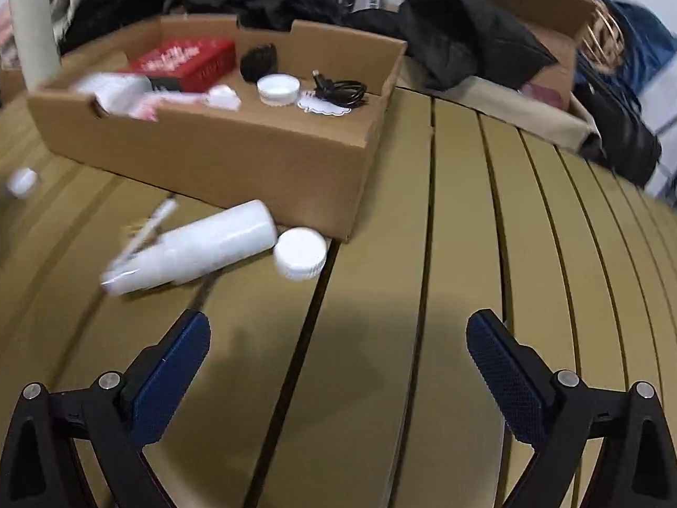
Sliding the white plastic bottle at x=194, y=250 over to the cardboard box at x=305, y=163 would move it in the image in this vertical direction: up.
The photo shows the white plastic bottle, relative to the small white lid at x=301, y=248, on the left.
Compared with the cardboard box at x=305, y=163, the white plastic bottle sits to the left in the photo.
